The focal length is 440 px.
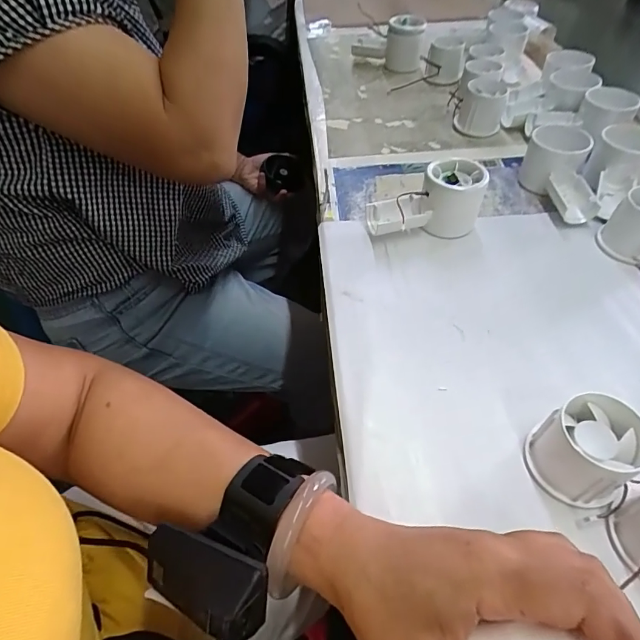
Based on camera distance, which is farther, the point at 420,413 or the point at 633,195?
the point at 633,195

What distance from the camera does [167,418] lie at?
285mm

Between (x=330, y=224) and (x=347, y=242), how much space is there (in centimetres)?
3.1

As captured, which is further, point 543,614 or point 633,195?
point 633,195

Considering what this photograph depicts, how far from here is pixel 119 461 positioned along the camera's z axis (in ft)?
0.877

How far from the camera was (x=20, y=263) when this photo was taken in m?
0.508

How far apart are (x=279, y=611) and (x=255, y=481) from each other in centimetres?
24.2

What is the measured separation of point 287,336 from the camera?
0.655 m

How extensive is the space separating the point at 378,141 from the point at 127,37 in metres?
0.312

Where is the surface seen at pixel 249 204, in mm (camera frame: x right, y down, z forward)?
(-132, -217, 826)

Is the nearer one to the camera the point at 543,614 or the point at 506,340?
the point at 543,614

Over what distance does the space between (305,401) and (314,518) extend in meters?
0.451

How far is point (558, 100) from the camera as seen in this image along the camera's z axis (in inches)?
21.85

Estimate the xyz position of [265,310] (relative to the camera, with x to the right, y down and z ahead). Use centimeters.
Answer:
(-8.3, -1.4, 66.1)

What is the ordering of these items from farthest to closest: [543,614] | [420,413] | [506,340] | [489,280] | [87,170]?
[87,170]
[489,280]
[506,340]
[420,413]
[543,614]

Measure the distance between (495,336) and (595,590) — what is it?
21.5 cm

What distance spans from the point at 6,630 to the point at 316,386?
0.532 m

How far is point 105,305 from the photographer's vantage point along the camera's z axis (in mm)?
569

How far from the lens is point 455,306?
0.375 metres

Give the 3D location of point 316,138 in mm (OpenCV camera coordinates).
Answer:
(-5, -239, 578)

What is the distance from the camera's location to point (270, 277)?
0.945 meters

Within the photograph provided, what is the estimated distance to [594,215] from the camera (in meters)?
0.435

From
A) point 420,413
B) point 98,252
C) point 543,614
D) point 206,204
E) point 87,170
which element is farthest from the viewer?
point 206,204
